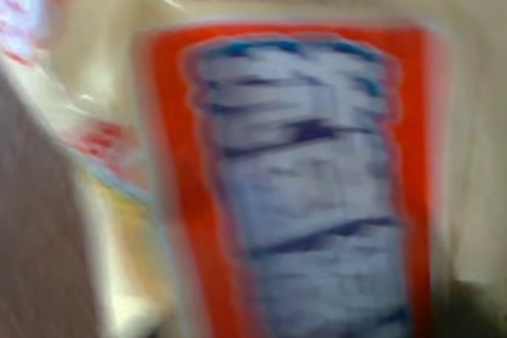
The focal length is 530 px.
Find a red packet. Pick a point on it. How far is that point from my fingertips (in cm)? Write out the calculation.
Where the fingertips would meet: pixel (323, 310), depth ≈ 9.5 cm
Red packet: pixel (291, 118), depth ≈ 7.3 cm
Forward = object depth - fingertip depth = 7.3 - 9.5 = -2.2 cm
Right of the fingertips ≈ -0.4 cm
Down from the fingertips ≈ -3.4 cm
Straight-line distance = √(forward² + right² + down²) = √((-2.2)² + (-0.4)² + (-3.4)²) = 4.1 cm
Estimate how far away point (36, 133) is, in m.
0.12
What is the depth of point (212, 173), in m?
0.07
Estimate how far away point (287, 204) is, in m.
0.07
